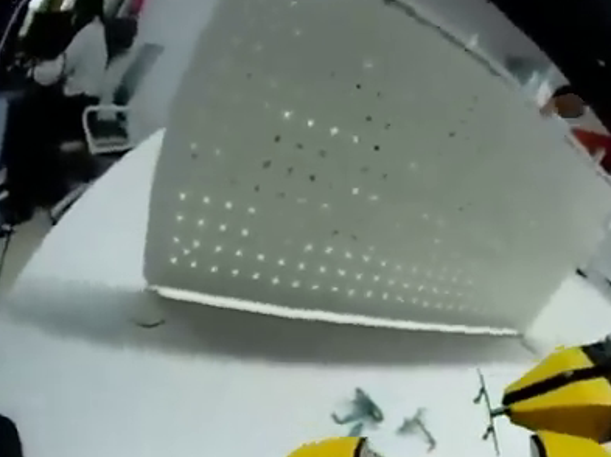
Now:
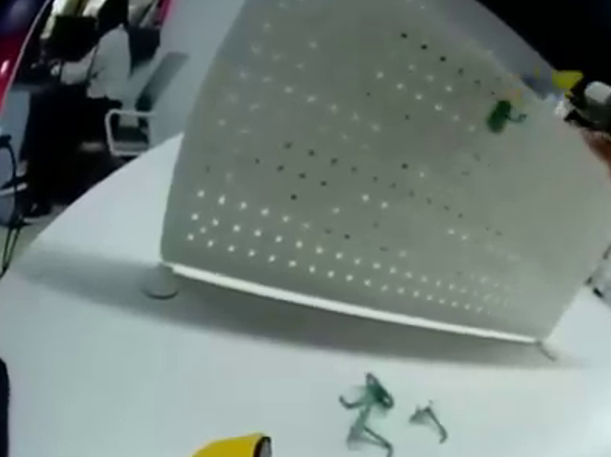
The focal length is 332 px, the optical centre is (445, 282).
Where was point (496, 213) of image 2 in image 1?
[479, 217]
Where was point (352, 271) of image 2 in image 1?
[336, 281]
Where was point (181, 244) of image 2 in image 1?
[164, 268]
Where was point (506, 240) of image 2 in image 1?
[488, 241]
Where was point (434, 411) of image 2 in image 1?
[422, 419]
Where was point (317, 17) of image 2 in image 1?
[290, 25]
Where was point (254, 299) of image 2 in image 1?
[240, 316]
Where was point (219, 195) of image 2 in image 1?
[199, 217]
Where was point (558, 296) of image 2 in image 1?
[540, 287]
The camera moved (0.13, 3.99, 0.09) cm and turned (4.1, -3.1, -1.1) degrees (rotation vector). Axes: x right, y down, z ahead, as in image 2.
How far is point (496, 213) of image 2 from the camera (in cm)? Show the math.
Match in image 1: (479, 217)
Lens distortion: small
Without the rotation = (479, 217) rotated by (-4.1, 3.1, 1.1) degrees = (498, 242)
Shift in y = 242 - 213 = 29 px
Pixels from centre = 242 - 282 = -40 px
Depth = (focal length · move down - pixels from centre · move ahead) / shift = (332 · 3.99 - (-40) · 0.09) / 29 = (1324.68 - (-3.6)) / 29 = 1328.28 / 29 = 45.8 cm
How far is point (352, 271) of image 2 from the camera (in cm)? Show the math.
Match in image 1: (336, 281)
Lens distortion: small
Without the rotation = (336, 281) rotated by (-4.1, 3.1, 1.1) degrees = (355, 303)
Shift in y = 303 - 271 = 32 px
Pixels from centre = 303 - 282 = 21 px
Depth = (focal length · move down - pixels from centre · move ahead) / shift = (332 · 3.99 - 21 · 0.09) / 32 = (1324.68 - 1.89) / 32 = 1322.79 / 32 = 41.3 cm
